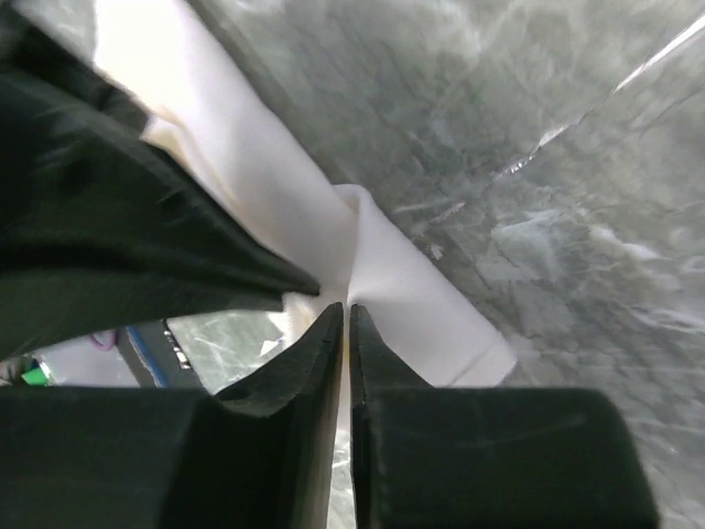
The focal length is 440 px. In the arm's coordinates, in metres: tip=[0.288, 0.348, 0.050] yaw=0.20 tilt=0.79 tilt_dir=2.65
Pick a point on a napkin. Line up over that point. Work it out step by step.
Napkin: at (413, 292)
Going straight down, the gripper lands at: (372, 299)
Offset right in the image ~ 0.012 m
Offset up in the image ~ 0.004 m
Image right, in the arm's axes = (cos(yaw), sin(yaw)) = (cos(0.20), sin(0.20)) = (0.980, 0.199)
Image up, in the arm's axes = (-sin(yaw), cos(yaw)) = (-0.199, 0.980)
Move = offset right * image right + offset up * image up = 0.012 * (0.980, 0.199) + 0.004 * (-0.199, 0.980) = (0.011, 0.006) m
Goal = tip + move = (0.288, 0.348) + (0.011, 0.006) = (0.299, 0.354) m
Distance to move = sqrt(0.011**2 + 0.006**2) = 0.013 m
Lined up before the move (within 0.02 m)? 0.013 < 0.02, so yes
